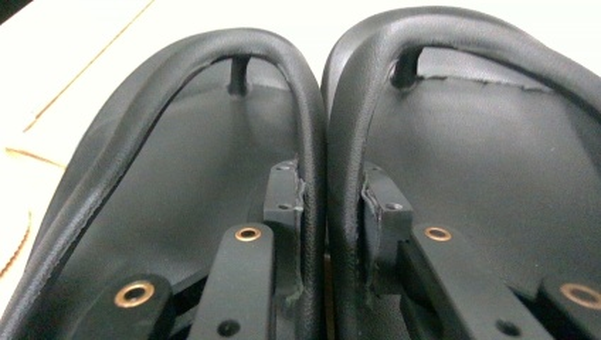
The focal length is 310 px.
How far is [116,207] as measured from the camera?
174 millimetres

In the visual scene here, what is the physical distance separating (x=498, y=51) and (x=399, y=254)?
0.11 m

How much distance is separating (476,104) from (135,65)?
247 mm

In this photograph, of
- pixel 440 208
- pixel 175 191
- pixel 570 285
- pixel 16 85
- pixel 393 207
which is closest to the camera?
pixel 570 285

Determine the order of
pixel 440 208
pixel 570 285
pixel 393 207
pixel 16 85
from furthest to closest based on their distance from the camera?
pixel 16 85 > pixel 440 208 > pixel 393 207 > pixel 570 285

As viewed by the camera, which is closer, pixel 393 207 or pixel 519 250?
pixel 393 207

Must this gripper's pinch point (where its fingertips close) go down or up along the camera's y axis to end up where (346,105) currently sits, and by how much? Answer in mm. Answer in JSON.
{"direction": "up", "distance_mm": 32}

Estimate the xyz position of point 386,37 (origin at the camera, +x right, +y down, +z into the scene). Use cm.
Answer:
(3.6, -5.4, 12.6)

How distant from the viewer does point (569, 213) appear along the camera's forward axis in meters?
0.15

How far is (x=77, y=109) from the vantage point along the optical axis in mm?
224

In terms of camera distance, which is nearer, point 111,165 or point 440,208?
point 111,165

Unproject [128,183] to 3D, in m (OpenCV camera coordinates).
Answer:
(-0.099, 0.008, 0.178)

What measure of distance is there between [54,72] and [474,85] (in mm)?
326

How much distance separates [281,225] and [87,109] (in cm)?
21.4

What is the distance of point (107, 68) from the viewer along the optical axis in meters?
0.25

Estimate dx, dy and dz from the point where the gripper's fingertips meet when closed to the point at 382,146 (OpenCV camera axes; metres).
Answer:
(0.037, -0.019, 0.059)

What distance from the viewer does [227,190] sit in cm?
16.9

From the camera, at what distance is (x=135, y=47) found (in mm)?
257

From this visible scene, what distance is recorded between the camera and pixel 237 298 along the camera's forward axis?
0.06m

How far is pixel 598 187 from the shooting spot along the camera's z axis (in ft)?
0.50

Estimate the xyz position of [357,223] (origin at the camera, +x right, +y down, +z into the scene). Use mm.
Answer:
(17, 16, 90)

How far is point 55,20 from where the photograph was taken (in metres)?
0.31

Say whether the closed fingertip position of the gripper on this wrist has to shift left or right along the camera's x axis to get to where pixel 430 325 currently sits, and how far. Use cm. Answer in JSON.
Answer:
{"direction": "right", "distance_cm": 1.7}

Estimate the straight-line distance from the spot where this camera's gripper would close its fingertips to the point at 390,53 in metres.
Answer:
0.06

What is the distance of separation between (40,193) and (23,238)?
1.18 inches

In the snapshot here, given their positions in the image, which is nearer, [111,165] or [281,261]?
[281,261]

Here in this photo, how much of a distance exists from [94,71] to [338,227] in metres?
0.25
